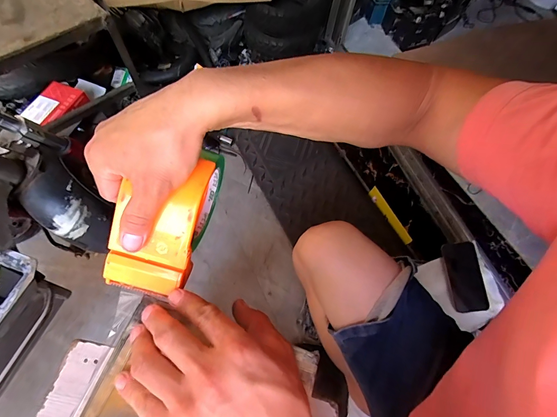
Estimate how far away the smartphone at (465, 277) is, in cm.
76.5
